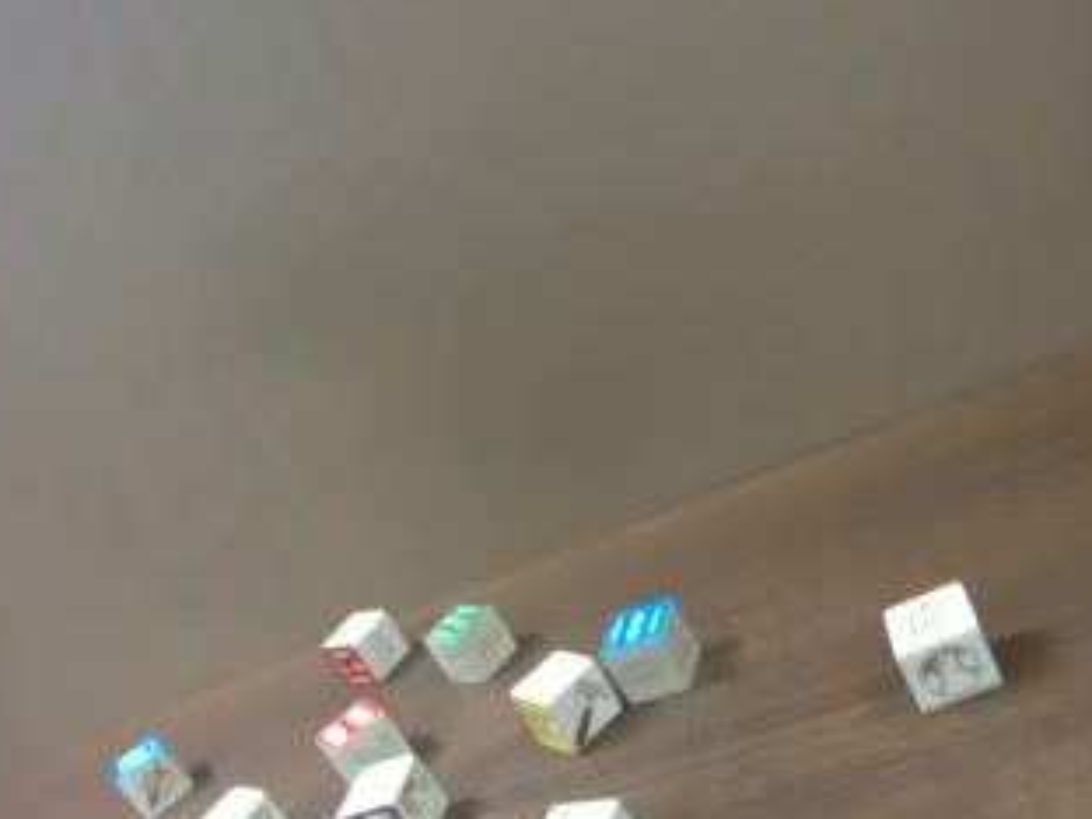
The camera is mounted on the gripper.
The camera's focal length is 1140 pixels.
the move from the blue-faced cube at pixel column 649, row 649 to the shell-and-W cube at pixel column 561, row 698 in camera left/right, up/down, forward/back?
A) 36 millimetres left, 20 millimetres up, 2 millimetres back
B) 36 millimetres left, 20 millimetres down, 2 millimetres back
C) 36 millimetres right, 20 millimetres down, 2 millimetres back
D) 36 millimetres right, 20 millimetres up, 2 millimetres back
B

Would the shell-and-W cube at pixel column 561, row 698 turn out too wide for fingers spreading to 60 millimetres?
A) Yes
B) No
B

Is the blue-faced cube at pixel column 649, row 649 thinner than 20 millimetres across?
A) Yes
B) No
B

